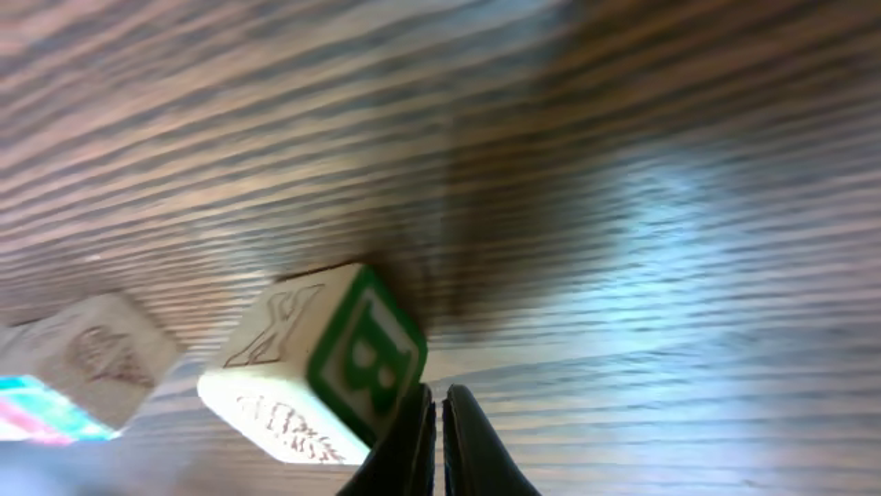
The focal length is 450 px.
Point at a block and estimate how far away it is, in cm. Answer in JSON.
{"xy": [313, 371], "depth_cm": 7.8}
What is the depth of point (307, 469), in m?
0.187
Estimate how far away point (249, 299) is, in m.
0.115
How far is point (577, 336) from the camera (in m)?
0.092
